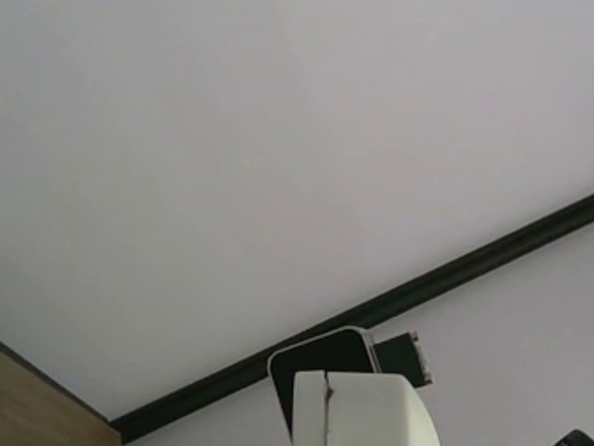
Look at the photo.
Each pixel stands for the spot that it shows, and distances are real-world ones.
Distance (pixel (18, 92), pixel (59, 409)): 386 mm
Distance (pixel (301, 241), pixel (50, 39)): 386 mm
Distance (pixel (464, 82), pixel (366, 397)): 728 mm
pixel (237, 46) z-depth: 631 mm
